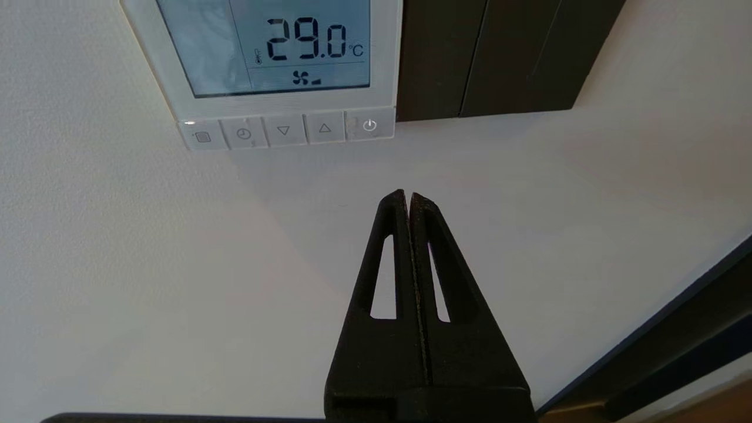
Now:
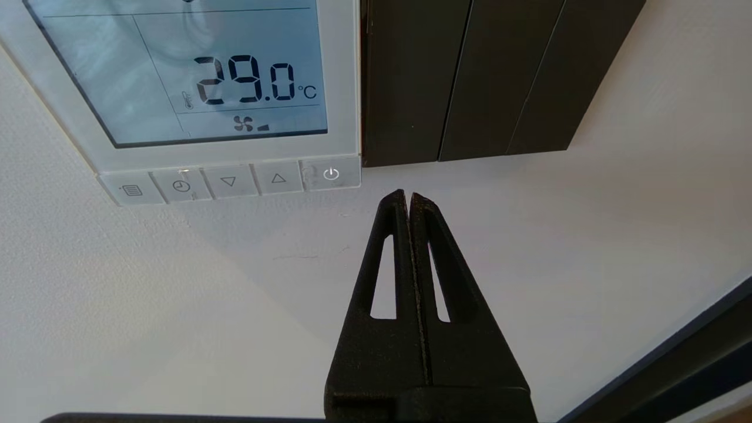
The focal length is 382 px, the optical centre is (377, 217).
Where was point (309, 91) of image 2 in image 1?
[357, 50]
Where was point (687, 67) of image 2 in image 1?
[680, 33]
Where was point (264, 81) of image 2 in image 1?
[321, 41]
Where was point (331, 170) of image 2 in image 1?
[370, 122]
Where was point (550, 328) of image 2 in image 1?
[555, 289]
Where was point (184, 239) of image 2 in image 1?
[234, 190]
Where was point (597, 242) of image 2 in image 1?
[599, 202]
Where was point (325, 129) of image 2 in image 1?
[368, 83]
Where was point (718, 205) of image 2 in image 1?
[712, 168]
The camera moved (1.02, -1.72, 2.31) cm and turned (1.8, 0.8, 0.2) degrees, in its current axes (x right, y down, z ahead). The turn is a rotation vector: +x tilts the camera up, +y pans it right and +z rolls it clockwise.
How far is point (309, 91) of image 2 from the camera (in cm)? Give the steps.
In image 1: (357, 50)
Lens distortion: small
With the camera's turn undone = (357, 50) rotated by (-1.8, -0.8, -0.2) degrees = (351, 64)
Parallax in x = 351 − 309 = 42 px
Pixels from centre = 351 − 377 = -26 px
Depth = (focal length × move right − pixels from centre × move ahead) / parallax = (382 × 1.02 − (-26) × 2.31) / 42 = (389.64 − (-60.06)) / 42 = 449.7 / 42 = 10.7 cm
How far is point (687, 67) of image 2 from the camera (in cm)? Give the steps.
In image 1: (680, 33)
Lens distortion: small
With the camera's turn undone = (680, 33) rotated by (-1.8, -0.8, -0.2) degrees = (667, 48)
Parallax in x = 667 − 687 = -20 px
Pixels from centre = 667 − 377 = 290 px
Depth = (focal length × move right − pixels from centre × move ahead) / parallax = (382 × 1.02 − 290 × 2.31) / (-20) = (389.64 − 669.9) / (-20) = -280.26 / (-20) = 14.0 cm
